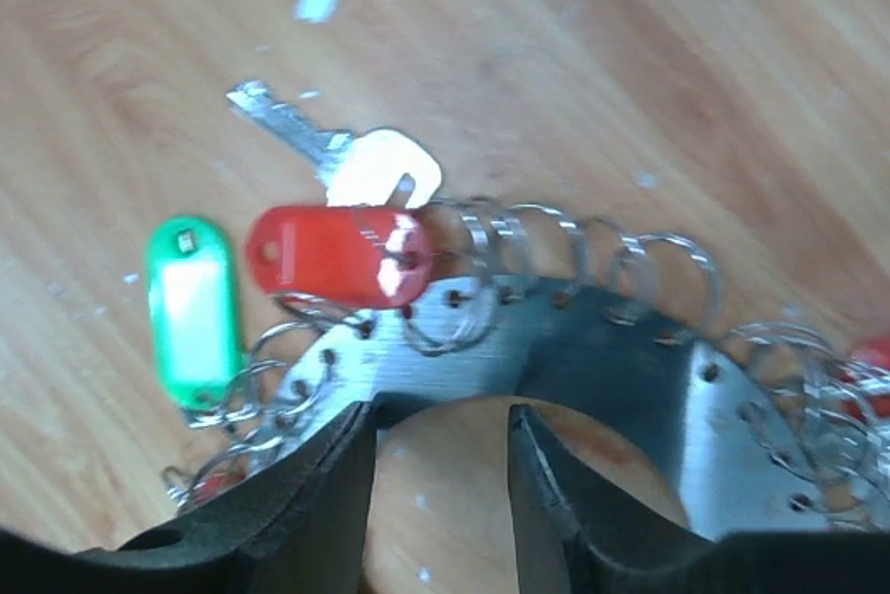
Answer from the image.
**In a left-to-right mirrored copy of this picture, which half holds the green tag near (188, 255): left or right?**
right

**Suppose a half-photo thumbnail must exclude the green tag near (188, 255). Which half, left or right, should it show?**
right

